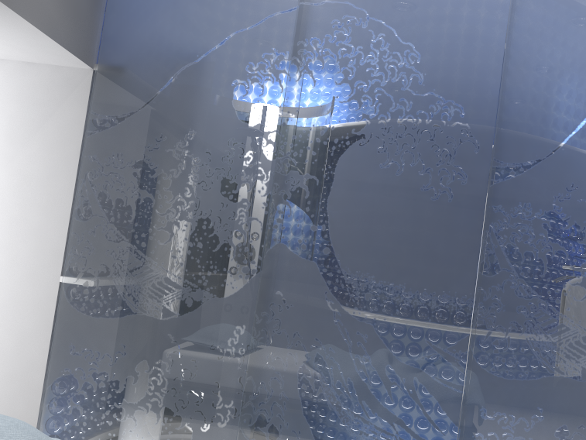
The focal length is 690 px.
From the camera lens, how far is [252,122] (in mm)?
3549

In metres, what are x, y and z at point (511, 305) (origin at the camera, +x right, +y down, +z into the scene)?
(1.06, 0.42, 3.27)

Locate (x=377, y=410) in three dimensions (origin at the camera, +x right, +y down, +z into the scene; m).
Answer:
(0.41, 0.93, 3.35)

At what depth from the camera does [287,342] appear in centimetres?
342

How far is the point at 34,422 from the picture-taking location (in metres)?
3.61

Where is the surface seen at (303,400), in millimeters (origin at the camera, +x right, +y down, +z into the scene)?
(55, 889, 3395)

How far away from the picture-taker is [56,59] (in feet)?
11.8

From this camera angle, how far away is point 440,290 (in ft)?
11.0

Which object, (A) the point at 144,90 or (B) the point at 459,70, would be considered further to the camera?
(A) the point at 144,90

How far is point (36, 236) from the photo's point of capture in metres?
3.68

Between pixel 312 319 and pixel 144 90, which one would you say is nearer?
pixel 312 319

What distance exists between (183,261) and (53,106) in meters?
1.09

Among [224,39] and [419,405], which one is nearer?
[419,405]

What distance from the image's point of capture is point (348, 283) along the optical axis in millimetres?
3406

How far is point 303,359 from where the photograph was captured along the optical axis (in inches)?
134

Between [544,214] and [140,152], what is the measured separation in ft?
6.78

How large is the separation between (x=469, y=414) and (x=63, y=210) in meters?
2.31

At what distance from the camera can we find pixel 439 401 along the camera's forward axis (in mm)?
3311

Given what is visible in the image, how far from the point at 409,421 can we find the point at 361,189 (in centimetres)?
116

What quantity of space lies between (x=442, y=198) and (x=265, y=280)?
38.2 inches

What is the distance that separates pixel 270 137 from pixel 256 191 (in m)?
0.29
